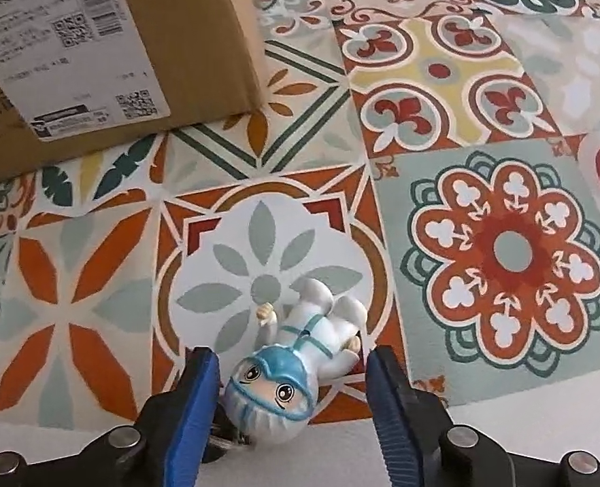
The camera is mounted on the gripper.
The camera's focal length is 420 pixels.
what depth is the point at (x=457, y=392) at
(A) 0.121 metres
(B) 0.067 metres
(A)
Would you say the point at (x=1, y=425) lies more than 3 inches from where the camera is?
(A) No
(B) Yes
(B)
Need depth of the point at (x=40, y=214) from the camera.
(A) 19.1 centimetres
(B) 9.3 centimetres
(A)
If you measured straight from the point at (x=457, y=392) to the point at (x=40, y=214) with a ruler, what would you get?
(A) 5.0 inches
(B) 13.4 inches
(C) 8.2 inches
(C)
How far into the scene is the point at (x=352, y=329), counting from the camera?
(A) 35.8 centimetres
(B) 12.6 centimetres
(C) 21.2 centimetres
(B)
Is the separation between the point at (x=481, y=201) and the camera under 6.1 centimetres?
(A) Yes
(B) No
(B)
